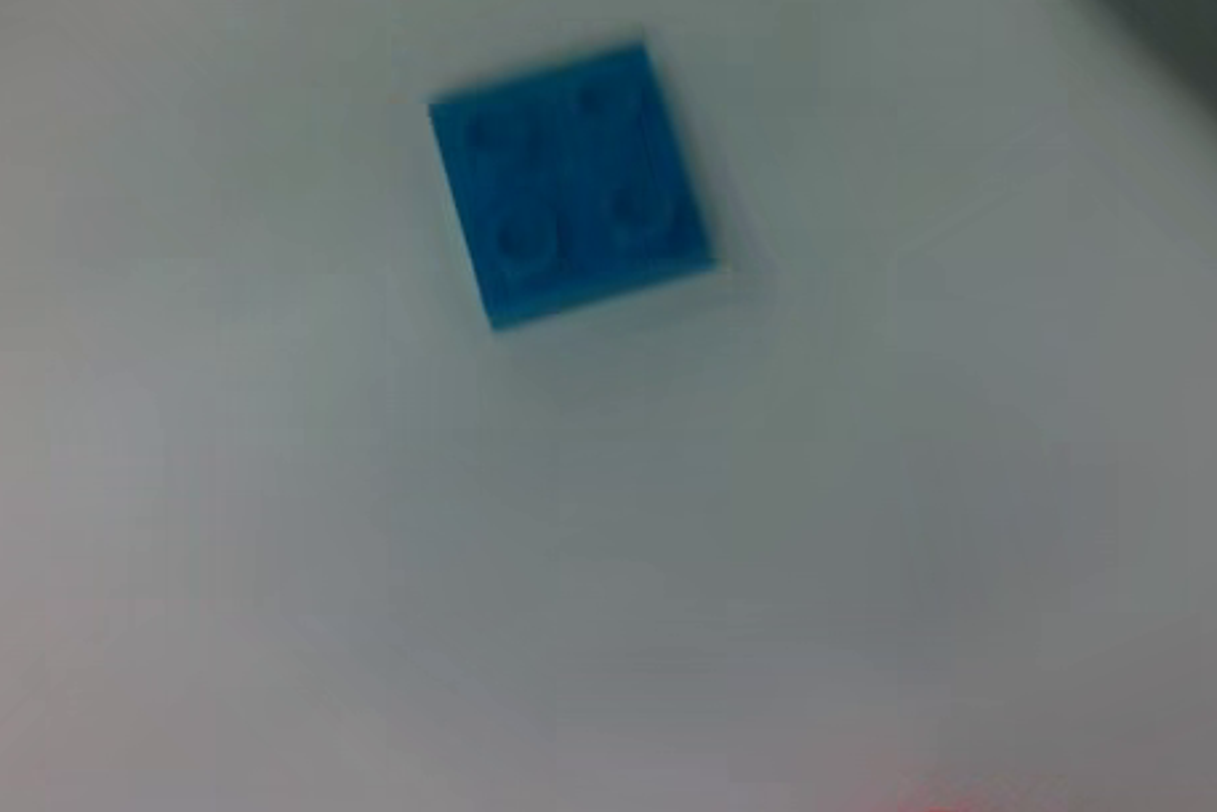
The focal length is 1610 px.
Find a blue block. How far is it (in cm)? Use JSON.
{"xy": [571, 190], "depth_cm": 21.8}
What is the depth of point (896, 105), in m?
0.226
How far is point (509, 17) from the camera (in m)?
0.233
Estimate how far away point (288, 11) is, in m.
0.236
